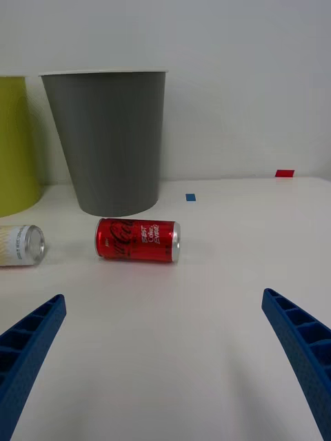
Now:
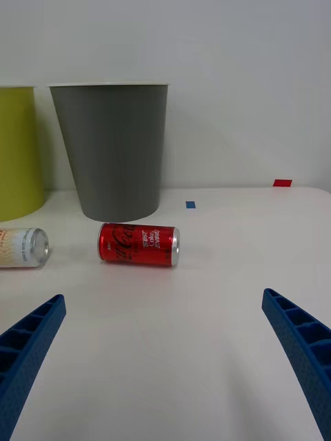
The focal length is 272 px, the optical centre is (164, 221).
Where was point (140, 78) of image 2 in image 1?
[136, 65]
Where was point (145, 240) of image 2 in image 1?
[144, 235]
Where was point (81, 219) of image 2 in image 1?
[77, 214]
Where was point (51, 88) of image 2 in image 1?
[43, 77]
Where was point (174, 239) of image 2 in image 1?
[174, 234]
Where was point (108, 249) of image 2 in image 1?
[106, 245]
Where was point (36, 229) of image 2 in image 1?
[31, 226]
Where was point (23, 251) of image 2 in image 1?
[18, 249]
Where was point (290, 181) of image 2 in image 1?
[292, 171]
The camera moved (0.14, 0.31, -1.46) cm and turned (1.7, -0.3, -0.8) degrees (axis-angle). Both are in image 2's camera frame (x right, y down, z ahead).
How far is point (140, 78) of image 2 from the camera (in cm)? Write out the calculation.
In image 1: (136, 65)
Lens distortion: small
With the camera's turn undone = (136, 65) rotated by (-1.7, 0.3, 0.8) degrees = (140, 75)
Disparity in y = 75 - 78 = -3 px, too small to triangulate
Depth ~ 54.0 cm
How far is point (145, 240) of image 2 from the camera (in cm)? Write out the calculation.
In image 1: (144, 235)
Lens distortion: small
With the camera's turn undone = (144, 235) rotated by (-1.7, 0.3, 0.8) degrees = (145, 243)
Disparity in y = 243 - 240 = 3 px, too small to triangulate
Depth ~ 34.8 cm
